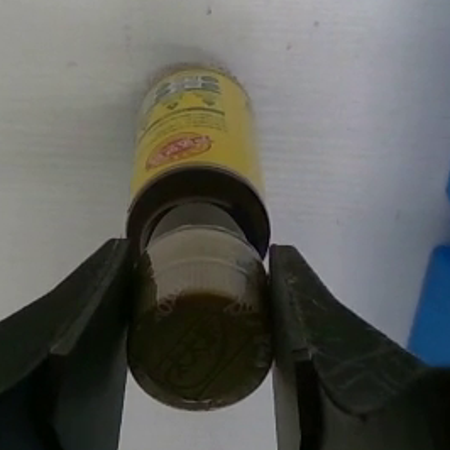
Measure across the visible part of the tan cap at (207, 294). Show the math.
Actual size ≈ 3.7 cm
Opposite edges: (191, 408), (218, 225)
Size in the image = √((218 - 191)² + (408 - 225)²) = 185 px
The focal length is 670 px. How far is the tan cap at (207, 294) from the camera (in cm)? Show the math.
Distance = focal length × actual size / size in the image = 670 × 3.7 / 185 = 13.4 cm
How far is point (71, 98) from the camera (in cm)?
27.0
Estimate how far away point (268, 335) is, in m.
0.13
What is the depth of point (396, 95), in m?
0.28
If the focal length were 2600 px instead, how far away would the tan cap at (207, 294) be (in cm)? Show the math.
Distance = focal length × actual size / size in the image = 2600 × 3.7 / 185 = 52.0 cm
